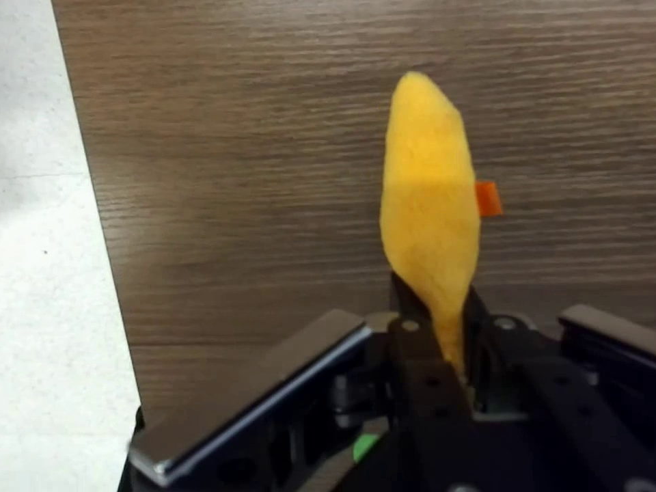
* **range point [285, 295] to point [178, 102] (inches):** 4
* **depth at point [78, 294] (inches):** 44
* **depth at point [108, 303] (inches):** 43
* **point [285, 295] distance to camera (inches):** 9
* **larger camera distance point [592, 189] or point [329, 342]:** point [592, 189]
